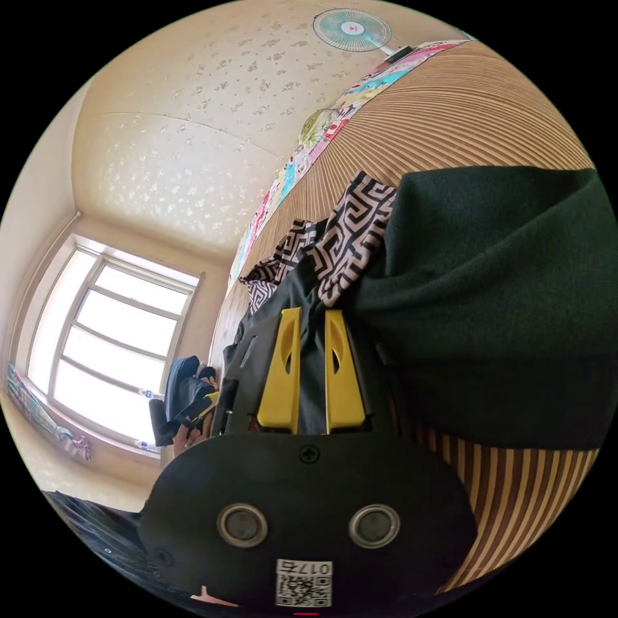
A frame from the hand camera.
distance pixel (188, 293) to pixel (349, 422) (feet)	9.0
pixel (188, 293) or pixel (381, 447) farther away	pixel (188, 293)
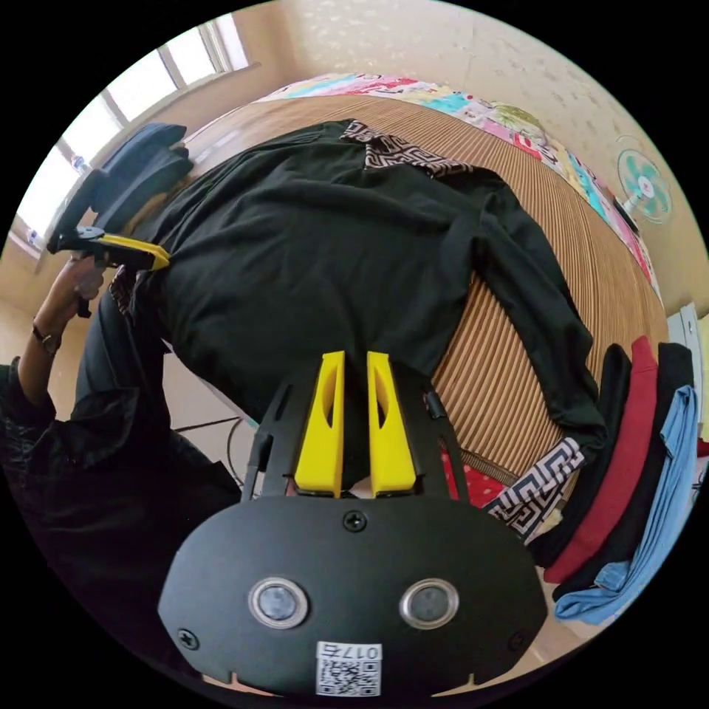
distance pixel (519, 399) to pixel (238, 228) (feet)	1.4
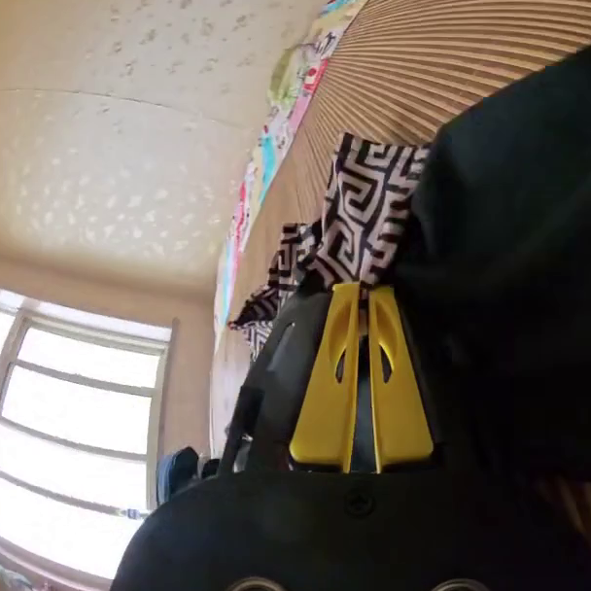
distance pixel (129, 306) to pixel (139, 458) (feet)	4.2
